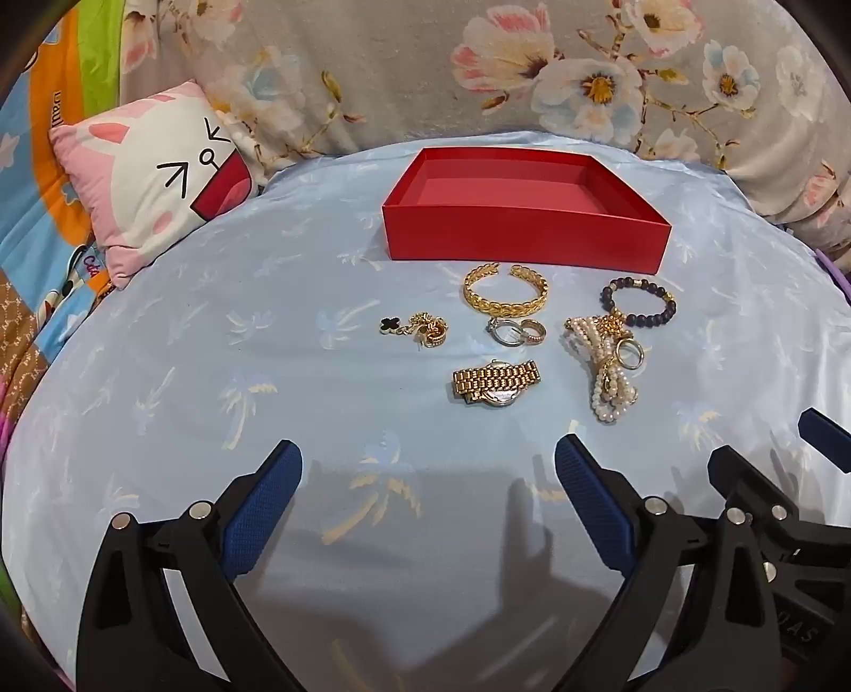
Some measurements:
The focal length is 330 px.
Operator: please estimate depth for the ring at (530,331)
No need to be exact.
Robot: 0.20 meters
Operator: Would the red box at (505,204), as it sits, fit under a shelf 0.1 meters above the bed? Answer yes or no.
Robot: Yes
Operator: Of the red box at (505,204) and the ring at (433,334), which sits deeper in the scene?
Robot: The red box
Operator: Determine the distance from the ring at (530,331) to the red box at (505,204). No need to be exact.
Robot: 0.22 meters
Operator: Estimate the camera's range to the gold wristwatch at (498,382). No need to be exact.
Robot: 0.16 meters
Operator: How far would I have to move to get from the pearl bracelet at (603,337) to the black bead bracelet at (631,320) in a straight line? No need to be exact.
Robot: 0.03 meters
